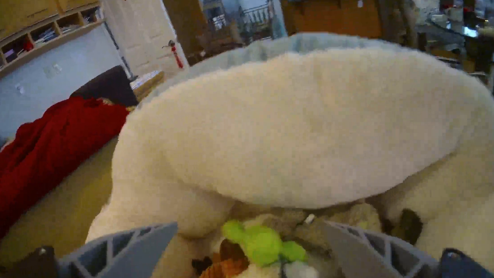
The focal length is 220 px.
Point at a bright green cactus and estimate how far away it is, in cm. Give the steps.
Pixel: (263, 247)
Edge pixels: (252, 262), (272, 229)
Apparent size = √((272 − 252)² + (262 − 229)²) = 39 px
True size ≈ 3.5 cm
Distance = focal length × true size ÷ apparent size = 220 × 3.5 ÷ 39 = 19.7 cm
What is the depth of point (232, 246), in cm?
23.2
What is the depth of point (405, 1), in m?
0.810
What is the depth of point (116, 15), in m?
1.967
